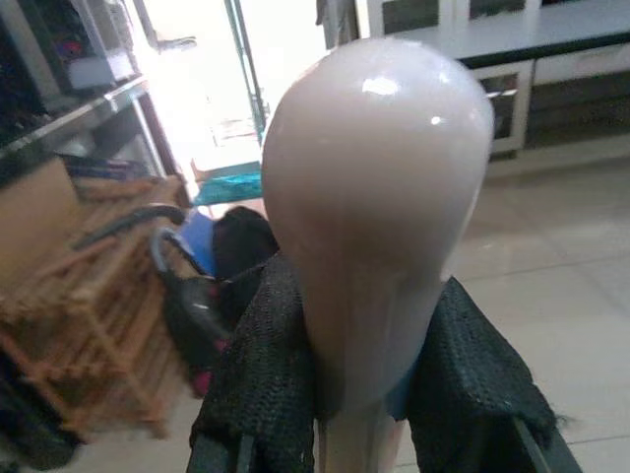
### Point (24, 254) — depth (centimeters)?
91.9

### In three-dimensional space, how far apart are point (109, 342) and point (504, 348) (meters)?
0.887

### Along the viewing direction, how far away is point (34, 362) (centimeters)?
85.5

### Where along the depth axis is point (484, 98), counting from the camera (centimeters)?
7.0

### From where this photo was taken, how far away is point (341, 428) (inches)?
3.0

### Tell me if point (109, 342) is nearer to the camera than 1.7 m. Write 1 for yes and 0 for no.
1

